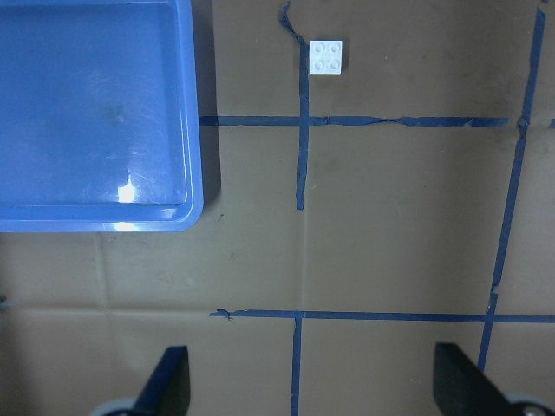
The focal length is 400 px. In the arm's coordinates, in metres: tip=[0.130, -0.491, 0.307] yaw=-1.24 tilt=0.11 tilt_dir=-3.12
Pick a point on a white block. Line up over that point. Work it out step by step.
White block: pixel (324, 51)
Where the gripper would land: (299, 198)
Error right in the image ≈ 0.028 m
Error up in the image ≈ 0.155 m
Image right, in the arm's axes = (cos(yaw), sin(yaw)) = (cos(-1.24), sin(-1.24)) = (0.325, -0.946)
Image up, in the arm's axes = (-sin(yaw), cos(yaw)) = (0.946, 0.325)
Move = error right · image right + error up · image up = 0.028 · (0.325, -0.946) + 0.155 · (0.946, 0.325) = (0.156, 0.024) m
Goal = tip + move = (0.130, -0.491) + (0.156, 0.024) = (0.286, -0.467) m
Length of the move = √(0.156² + 0.024²) = 0.158 m
Lined up to begin with (within 0.02 m)? 0.158 ≥ 0.02, so no
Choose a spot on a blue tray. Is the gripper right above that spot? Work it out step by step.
Blue tray: pixel (101, 152)
Where the gripper would land: (299, 198)
Error right in the image ≈ -0.225 m
Error up in the image ≈ 0.059 m
Image right, in the arm's axes = (cos(yaw), sin(yaw)) = (cos(-1.24), sin(-1.24)) = (0.325, -0.946)
Image up, in the arm's axes = (-sin(yaw), cos(yaw)) = (0.946, 0.325)
Move = error right · image right + error up · image up = -0.225 · (0.325, -0.946) + 0.059 · (0.946, 0.325) = (-0.017, 0.232) m
Goal = tip + move = (0.130, -0.491) + (-0.017, 0.232) = (0.113, -0.259) m
Length of the move = √((-0.017)² + 0.232²) = 0.233 m
Lined up (within 0.02 m)? 0.233 ≥ 0.02, so no
